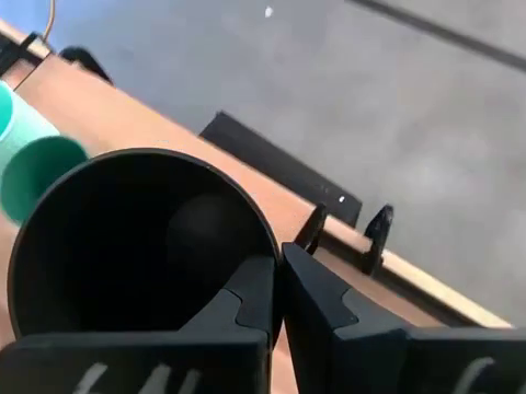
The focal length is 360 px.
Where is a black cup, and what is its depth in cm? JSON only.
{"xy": [145, 228], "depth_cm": 14.2}
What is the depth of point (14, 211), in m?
0.279
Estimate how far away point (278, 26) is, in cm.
170.8
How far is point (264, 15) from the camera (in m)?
1.741
